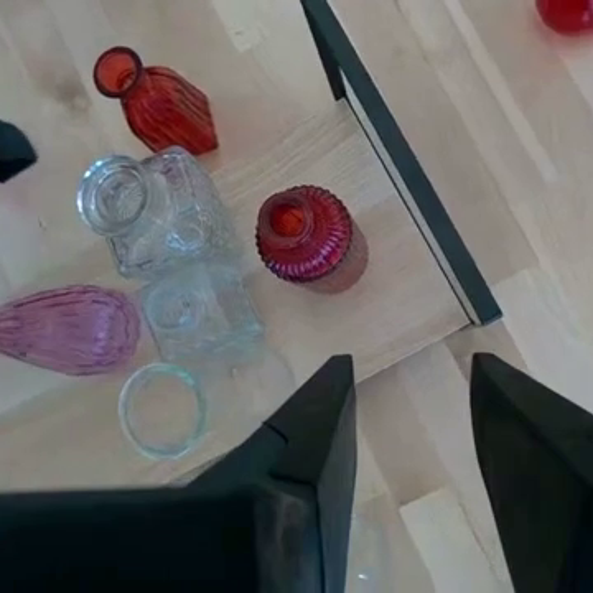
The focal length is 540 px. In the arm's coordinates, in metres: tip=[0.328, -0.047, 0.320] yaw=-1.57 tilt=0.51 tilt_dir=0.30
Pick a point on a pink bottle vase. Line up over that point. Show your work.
Pink bottle vase: at (65, 328)
Going straight down, the gripper lands at: (435, 369)
Gap right in the picture ≈ -0.240 m
Gap up in the picture ≈ 0.027 m
Picture right, in the arm's axes = (cos(yaw), sin(yaw)) = (cos(-1.57), sin(-1.57)) = (0.001, -1.000)
Picture up, in the arm's axes = (-sin(yaw), cos(yaw)) = (1.000, 0.001)
Move = gap right × picture right + gap up × picture up = -0.240 × (0.001, -1.000) + 0.027 × (1.000, 0.001) = (0.027, 0.240) m
Target = tip + move = (0.328, -0.047) + (0.027, 0.240) = (0.355, 0.193) m
Distance to move = √(0.027² + 0.240²) = 0.242 m
Already lined up (within 0.02 m)? 0.242 ≥ 0.02, so no
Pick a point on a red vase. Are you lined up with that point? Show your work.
Red vase: at (163, 101)
Going straight down, the gripper lands at: (435, 369)
Gap right in the picture ≈ -0.196 m
Gap up in the picture ≈ 0.199 m
Picture right, in the arm's axes = (cos(yaw), sin(yaw)) = (cos(-1.57), sin(-1.57)) = (0.001, -1.000)
Picture up, in the arm's axes = (-sin(yaw), cos(yaw)) = (1.000, 0.001)
Move = gap right × picture right + gap up × picture up = -0.196 × (0.001, -1.000) + 0.199 × (1.000, 0.001) = (0.199, 0.196) m
Target = tip + move = (0.328, -0.047) + (0.199, 0.196) = (0.527, 0.149) m
Distance to move = √(0.199² + 0.196²) = 0.279 m
Lined up (within 0.02 m)? 0.279 ≥ 0.02, so no
